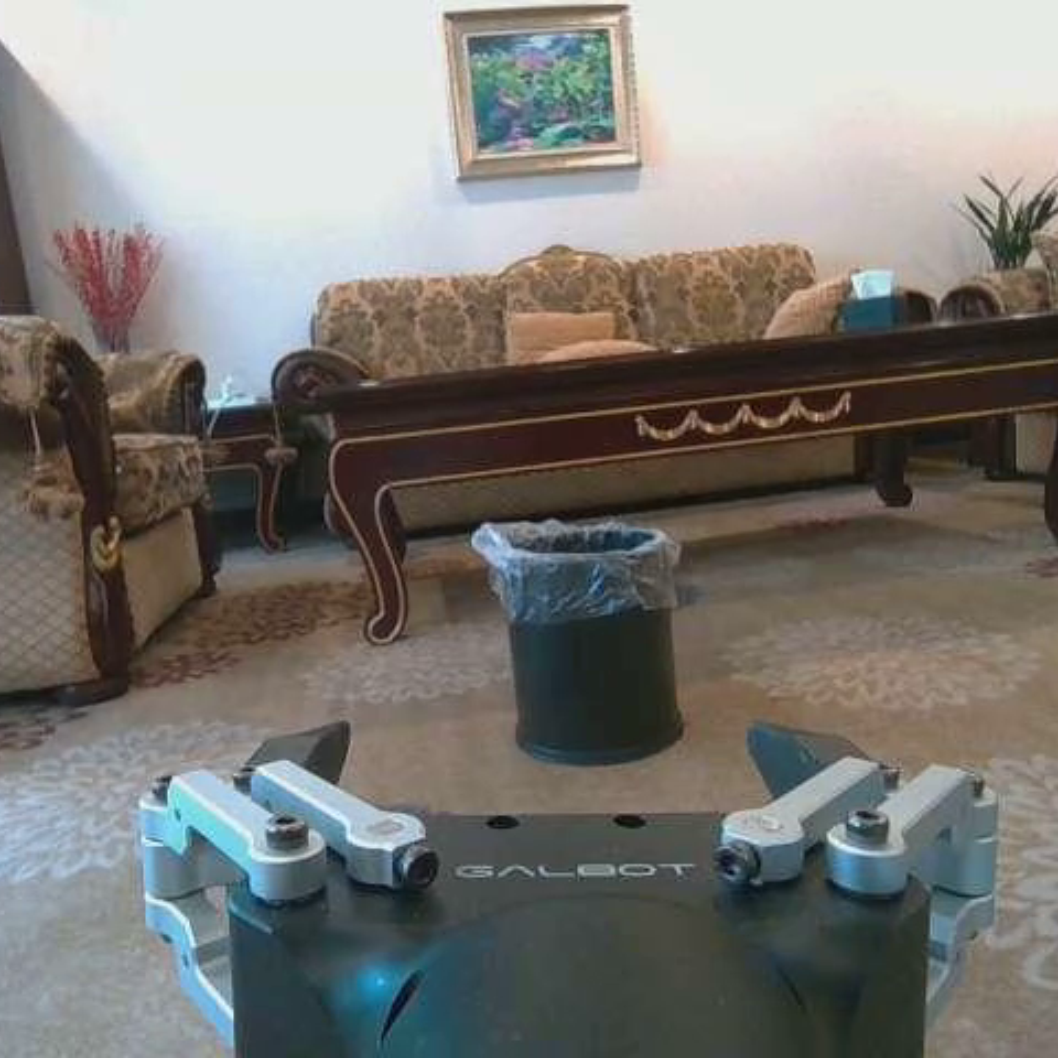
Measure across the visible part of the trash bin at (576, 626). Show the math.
Physical size ≈ 33.7 cm
Edges: (574, 525), (580, 763)
Size in pixels = sqrt((580 - 574)^2 + (763 - 525)^2) = 238 px
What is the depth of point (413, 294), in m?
3.44
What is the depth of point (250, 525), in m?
3.50
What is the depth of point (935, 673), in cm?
125.3
